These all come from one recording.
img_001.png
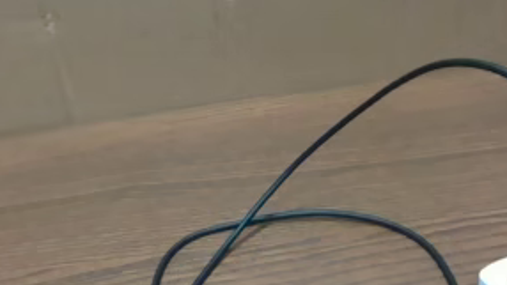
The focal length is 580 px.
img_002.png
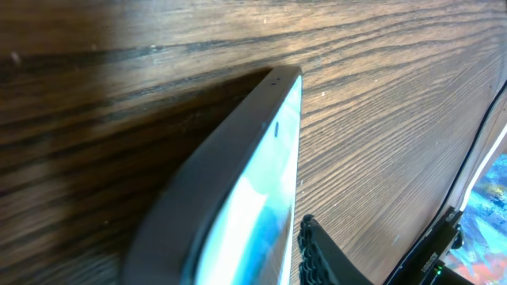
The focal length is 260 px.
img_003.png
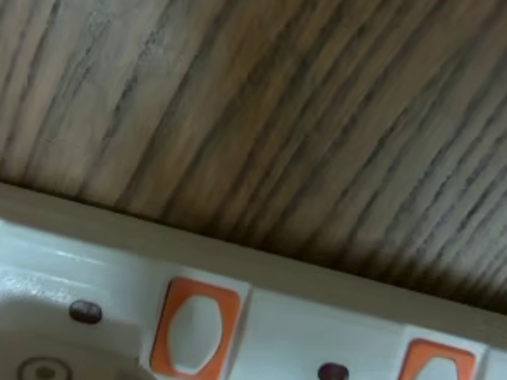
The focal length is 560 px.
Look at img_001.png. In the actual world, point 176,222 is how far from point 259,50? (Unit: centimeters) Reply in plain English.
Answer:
Straight-line distance, point 176,222 to point 259,50: 24.5cm.
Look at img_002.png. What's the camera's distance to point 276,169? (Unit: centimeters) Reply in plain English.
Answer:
The estimated depth of point 276,169 from the camera is 7.3cm.
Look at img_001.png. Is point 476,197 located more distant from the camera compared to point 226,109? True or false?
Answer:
False.
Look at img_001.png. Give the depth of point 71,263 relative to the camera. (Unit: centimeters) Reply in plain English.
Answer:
Relative to the camera, point 71,263 sits at a depth of 41.2cm.
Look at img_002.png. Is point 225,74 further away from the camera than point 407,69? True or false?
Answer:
False.
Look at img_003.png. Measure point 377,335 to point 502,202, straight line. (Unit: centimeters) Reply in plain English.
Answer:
Straight-line distance, point 377,335 to point 502,202: 4.6cm.
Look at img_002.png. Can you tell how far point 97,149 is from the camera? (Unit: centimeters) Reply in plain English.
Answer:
The camera sees point 97,149 at a depth of 6.0cm.
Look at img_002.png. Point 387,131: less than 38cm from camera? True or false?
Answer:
True.
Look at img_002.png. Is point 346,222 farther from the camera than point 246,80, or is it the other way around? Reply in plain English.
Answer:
Of point 346,222 and point 246,80, the more distant from the viewpoint is point 346,222.
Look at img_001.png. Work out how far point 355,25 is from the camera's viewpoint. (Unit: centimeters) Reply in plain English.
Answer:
From the lens, point 355,25 is about 61.2cm away.
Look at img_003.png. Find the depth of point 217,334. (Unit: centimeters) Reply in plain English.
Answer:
By my estimate, point 217,334 is 11.9cm from the camera.
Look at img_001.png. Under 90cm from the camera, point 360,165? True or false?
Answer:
True.
